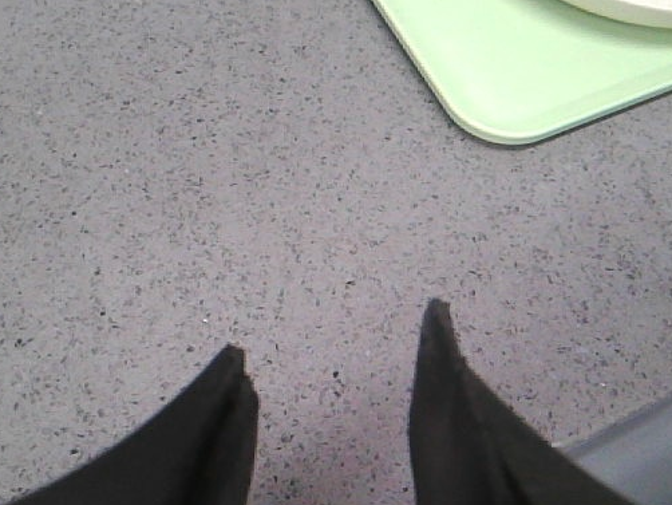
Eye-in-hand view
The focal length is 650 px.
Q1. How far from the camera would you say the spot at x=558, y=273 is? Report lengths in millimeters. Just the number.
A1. 292

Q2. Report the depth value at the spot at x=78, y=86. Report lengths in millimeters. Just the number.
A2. 334

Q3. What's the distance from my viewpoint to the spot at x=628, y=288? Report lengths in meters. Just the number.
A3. 0.290

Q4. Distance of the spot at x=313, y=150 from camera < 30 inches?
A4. Yes

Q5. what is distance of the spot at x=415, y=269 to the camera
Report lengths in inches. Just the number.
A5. 11.5

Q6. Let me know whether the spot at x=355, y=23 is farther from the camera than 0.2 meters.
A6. Yes

